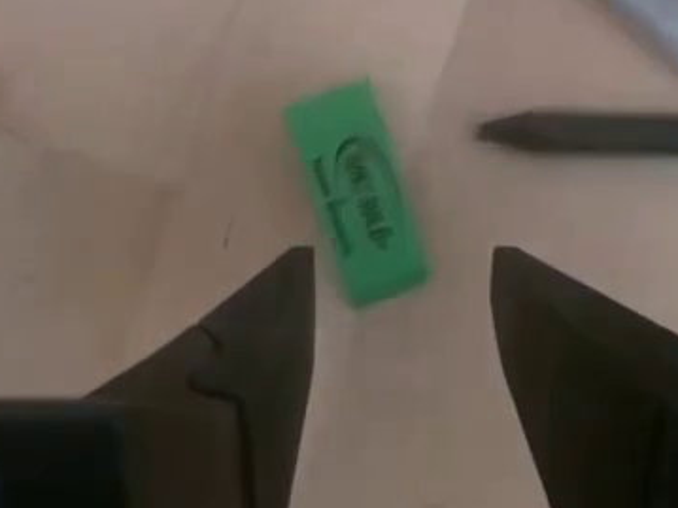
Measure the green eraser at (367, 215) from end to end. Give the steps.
Actual size ≈ 4.7 cm
Edge pixels: (327, 93), (394, 296)
Size in the image = √((394 − 327)² + (296 − 93)²) = 214 px
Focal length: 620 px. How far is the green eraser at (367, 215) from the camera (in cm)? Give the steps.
Distance from the camera = focal length × actual size ÷ size in the image = 620 × 4.7 ÷ 214 = 13.6 cm
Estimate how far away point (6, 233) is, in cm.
12.6
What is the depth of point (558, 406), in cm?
8.0
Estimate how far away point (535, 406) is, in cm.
8.6
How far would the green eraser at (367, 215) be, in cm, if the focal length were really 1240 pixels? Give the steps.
Distance from the camera = focal length × actual size ÷ size in the image = 1240 × 4.7 ÷ 214 = 27.2 cm
